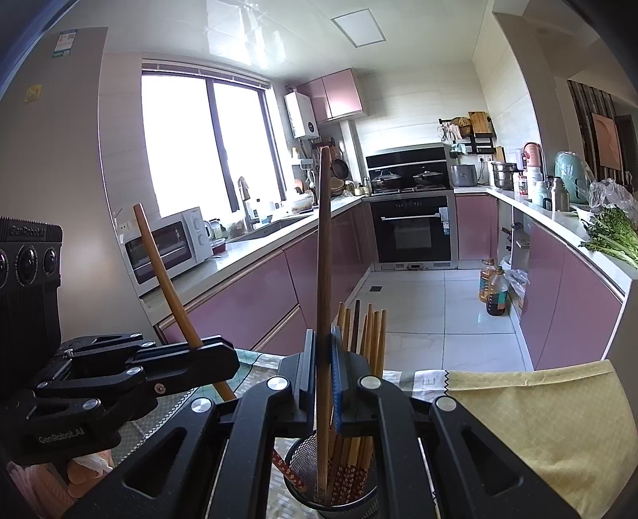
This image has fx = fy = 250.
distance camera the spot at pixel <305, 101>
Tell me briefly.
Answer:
Its depth is about 2.18 meters.
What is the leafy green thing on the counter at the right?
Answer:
It is a bunch of leafy green vegetables.
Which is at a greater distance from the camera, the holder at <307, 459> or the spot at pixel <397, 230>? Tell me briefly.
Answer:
The spot at pixel <397, 230>, I'd say.
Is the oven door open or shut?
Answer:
It is shut.
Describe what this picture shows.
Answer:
A black gripper holds a wooden chopstick above a dark cup of chopsticks on a cloth-covered table, with a kitchen of pinkish-purple cabinets and white counters behind.
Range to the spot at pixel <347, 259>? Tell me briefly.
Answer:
Around 2.00 meters.
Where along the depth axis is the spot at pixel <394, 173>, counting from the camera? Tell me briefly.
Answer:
Its depth is about 2.30 meters.
